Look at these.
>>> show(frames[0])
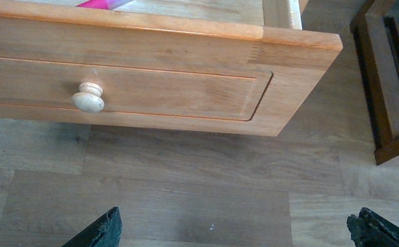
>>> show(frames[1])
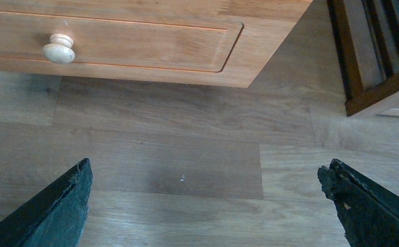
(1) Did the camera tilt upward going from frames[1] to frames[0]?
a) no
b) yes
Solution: b)
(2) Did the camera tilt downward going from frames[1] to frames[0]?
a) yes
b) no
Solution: b)
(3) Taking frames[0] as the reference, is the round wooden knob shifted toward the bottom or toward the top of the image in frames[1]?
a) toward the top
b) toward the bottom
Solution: a)
